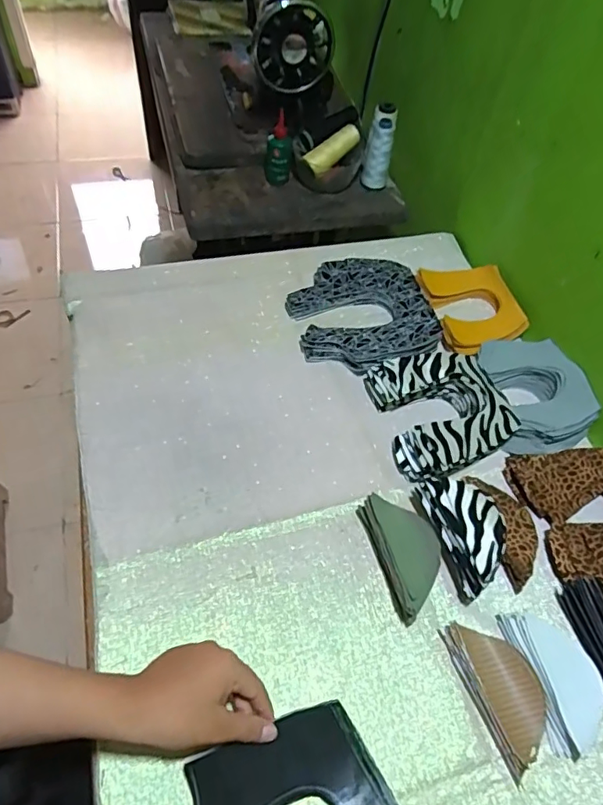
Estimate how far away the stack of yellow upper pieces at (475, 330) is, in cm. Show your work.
Opposite edges: (436, 271), (473, 353)
Physical size ≈ 12.9 cm
Size in the image = sqrt((473 - 436)^2 + (353 - 271)^2) = 90 px
Focal length ≈ 530 px
Depth = focal length * physical size / size in the image = 530 * 12.9 / 90 = 76.0 cm
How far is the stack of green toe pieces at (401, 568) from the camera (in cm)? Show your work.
Opposite edges: (367, 496), (416, 618)
Physical size ≈ 13.2 cm
Size in the image = sqrt((416 - 367)^2 + (618 - 496)^2) = 131 px
Depth = focal length * physical size / size in the image = 530 * 13.2 / 131 = 53.4 cm
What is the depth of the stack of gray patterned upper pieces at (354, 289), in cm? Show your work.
Opposite edges: (288, 315), (436, 315)
Physical size ≈ 20.6 cm
Size in the image = 436 - 288 = 148 px
Depth = focal length * physical size / size in the image = 530 * 20.6 / 148 = 73.8 cm
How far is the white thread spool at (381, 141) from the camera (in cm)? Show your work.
Opposite edges: (388, 102), (371, 190)
Physical size ≈ 15.5 cm
Size in the image = sqrt((388 - 371)^2 + (190 - 102)^2) = 90 px
Depth = focal length * physical size / size in the image = 530 * 15.5 / 90 = 91.3 cm
